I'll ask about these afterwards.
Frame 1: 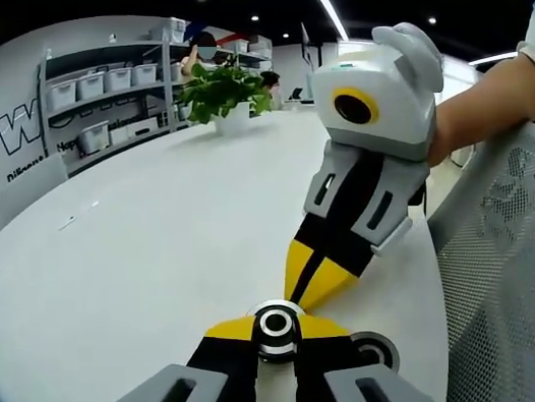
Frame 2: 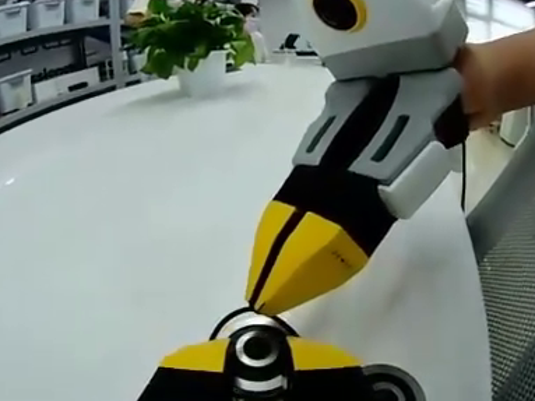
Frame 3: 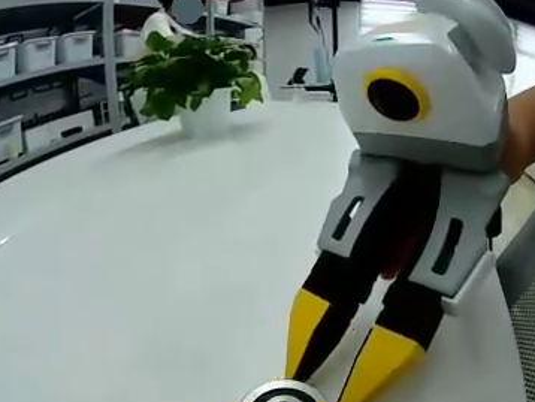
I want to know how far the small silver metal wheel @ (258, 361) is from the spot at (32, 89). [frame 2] 2.557 metres.
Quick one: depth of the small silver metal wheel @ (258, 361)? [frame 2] 0.114 metres.
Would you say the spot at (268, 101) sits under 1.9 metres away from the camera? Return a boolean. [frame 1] True
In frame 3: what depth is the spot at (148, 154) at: 0.707 metres.
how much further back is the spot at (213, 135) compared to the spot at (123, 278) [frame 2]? 0.267 metres.
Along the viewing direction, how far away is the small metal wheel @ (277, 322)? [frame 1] 0.120 metres.
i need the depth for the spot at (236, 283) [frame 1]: 0.173 metres.
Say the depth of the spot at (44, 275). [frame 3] 0.254 metres.
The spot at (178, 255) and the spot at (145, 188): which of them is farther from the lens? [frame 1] The spot at (145, 188).
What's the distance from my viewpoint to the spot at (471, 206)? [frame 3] 0.118 metres.
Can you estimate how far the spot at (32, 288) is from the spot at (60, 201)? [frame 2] 0.143 metres.
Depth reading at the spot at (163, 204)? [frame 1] 0.323 metres.
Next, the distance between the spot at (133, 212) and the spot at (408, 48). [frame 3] 0.359 metres.
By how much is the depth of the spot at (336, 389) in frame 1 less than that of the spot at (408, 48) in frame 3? 0.060 metres.
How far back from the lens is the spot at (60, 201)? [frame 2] 0.280 metres.
